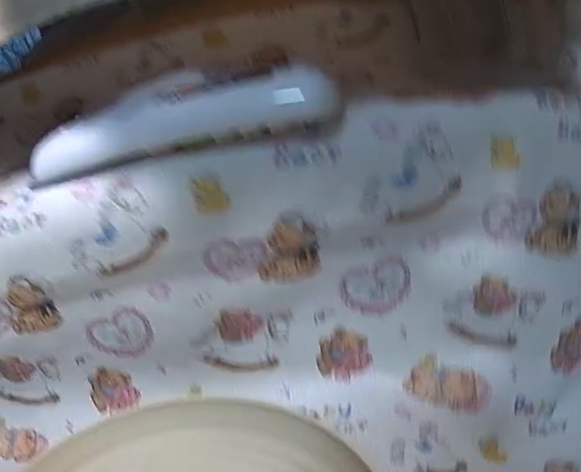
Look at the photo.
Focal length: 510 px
Query: Along the viewing direction, how far away is pixel column 69, row 335? (in cm) A rough figure will do. Reply in plain English.
Result: The z-distance from the camera to pixel column 69, row 335 is 24 centimetres.
Query: Give the 3D distance separating pixel column 426, row 260 and pixel column 38, row 409. (in cm) A rough figure will do. Reply in plain English.
Result: Measured in 3D, the distance from pixel column 426, row 260 to pixel column 38, row 409 is 24 centimetres.
Query: Let me know the depth of pixel column 193, row 267. (in cm) A rough figure will do. Reply in plain English.
Result: Measured from the camera, pixel column 193, row 267 is 23 centimetres away.
Query: Quick one: depth of pixel column 38, row 409? (in cm) A rough figure will do. Reply in plain English.
Result: Seen from the camera, pixel column 38, row 409 lies at a depth of 27 centimetres.
Query: How far is pixel column 69, row 335 located from pixel column 202, row 166? (in cm) A rough figure will do. Reply in plain English.
Result: Going straight from pixel column 69, row 335 to pixel column 202, row 166 covers 12 centimetres.
Query: Q: distance between pixel column 193, row 267 and pixel column 528, row 431? (in cm) A rough figure will do. Reply in plain English.
Result: A string stretched from pixel column 193, row 267 to pixel column 528, row 431 would measure 20 centimetres.
Query: Report the depth value at pixel column 528, row 431. (in cm) A rough figure will do. Reply in plain English.
Result: Pixel column 528, row 431 sits 25 centimetres from the camera.
